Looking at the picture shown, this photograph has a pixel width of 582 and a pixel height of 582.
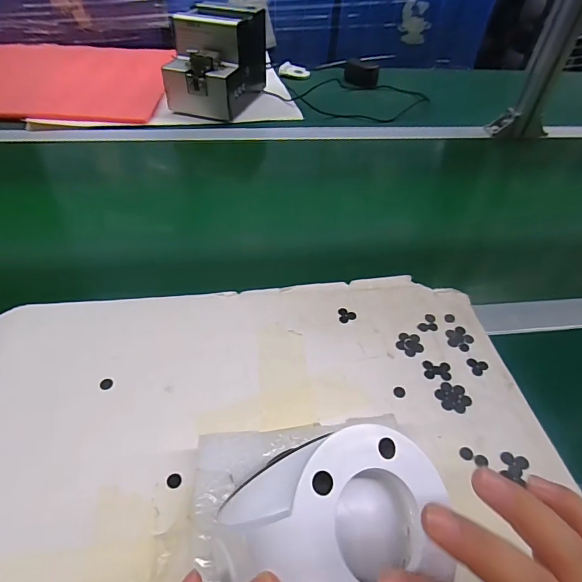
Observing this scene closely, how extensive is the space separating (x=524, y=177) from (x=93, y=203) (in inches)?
63.00

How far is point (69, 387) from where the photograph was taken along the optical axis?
0.349 meters

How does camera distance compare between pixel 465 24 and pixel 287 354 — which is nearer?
pixel 287 354

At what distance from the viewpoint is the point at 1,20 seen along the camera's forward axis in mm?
932

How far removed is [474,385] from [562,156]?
1.495 m

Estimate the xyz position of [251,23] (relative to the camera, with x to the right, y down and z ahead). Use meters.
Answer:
(-0.069, -0.472, 0.713)

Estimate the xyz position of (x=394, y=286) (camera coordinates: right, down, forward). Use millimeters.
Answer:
(114, -5, 444)

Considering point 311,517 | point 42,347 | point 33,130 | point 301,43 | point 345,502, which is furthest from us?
point 301,43

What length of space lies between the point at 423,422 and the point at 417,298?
0.142 meters

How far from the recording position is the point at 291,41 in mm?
1045

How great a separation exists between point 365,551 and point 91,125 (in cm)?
77.5

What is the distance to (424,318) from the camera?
0.421 meters

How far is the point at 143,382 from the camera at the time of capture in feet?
1.167

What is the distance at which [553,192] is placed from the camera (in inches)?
62.08

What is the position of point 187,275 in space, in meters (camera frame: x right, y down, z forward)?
(-0.344, -0.052, 1.349)

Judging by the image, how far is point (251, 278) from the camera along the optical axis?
1373mm

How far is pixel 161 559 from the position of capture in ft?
0.863

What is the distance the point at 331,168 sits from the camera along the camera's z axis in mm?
1219

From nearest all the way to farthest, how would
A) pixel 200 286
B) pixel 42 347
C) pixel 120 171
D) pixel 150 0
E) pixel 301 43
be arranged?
pixel 42 347, pixel 150 0, pixel 301 43, pixel 120 171, pixel 200 286

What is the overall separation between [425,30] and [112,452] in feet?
3.855

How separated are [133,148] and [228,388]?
102.8 cm

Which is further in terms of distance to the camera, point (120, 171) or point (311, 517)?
point (120, 171)

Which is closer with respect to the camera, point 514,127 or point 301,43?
point 514,127
